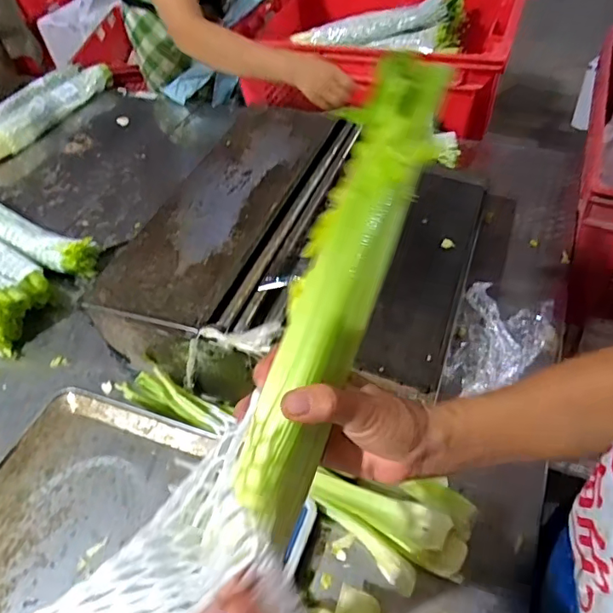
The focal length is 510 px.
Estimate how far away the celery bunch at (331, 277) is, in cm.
35.4
